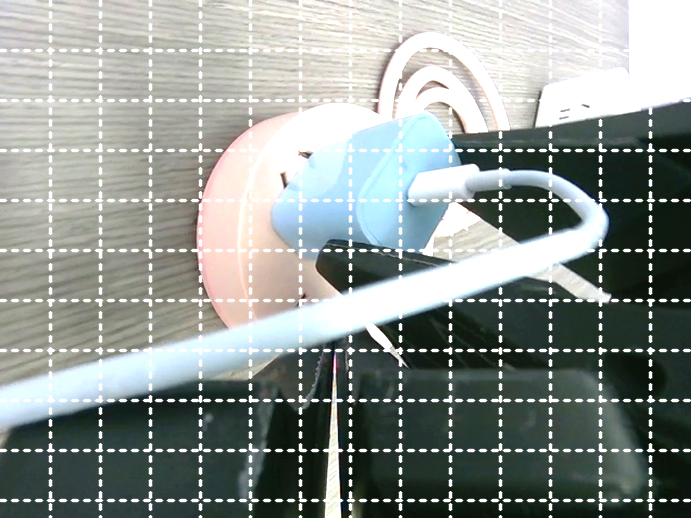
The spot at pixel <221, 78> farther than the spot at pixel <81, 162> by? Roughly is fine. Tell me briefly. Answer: About 3 cm.
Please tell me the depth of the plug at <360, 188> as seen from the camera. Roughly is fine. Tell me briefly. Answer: Roughly 11 cm from the viewpoint.
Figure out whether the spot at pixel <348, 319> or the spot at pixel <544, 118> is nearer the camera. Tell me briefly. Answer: The closer one is the spot at pixel <348, 319>.
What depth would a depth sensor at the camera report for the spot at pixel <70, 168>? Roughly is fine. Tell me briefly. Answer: 12 cm.
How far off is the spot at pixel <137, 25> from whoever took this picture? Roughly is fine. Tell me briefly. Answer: It's 13 cm away.
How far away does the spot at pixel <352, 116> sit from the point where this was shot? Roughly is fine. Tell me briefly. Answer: About 15 cm from the camera.
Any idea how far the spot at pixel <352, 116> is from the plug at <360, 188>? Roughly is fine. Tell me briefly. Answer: Roughly 6 cm in a straight line.
